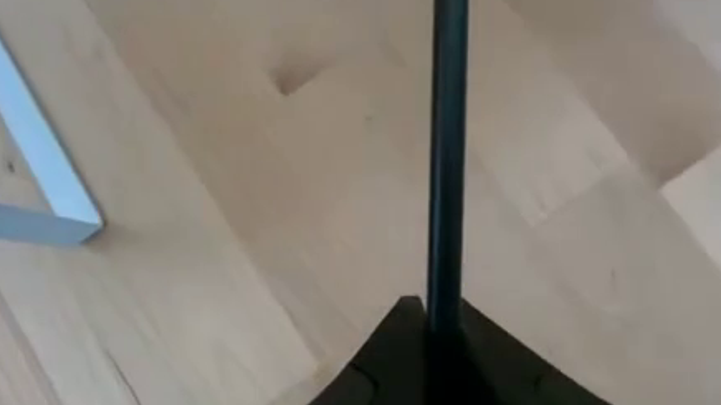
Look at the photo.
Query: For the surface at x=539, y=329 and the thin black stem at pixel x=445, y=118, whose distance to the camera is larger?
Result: The surface at x=539, y=329
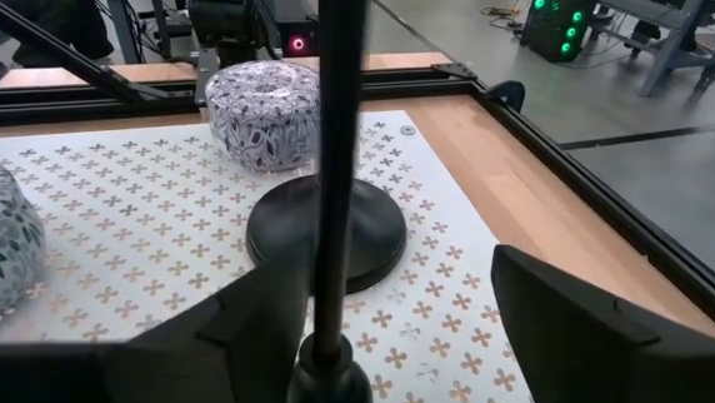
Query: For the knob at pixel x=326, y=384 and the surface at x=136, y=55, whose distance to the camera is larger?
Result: The surface at x=136, y=55
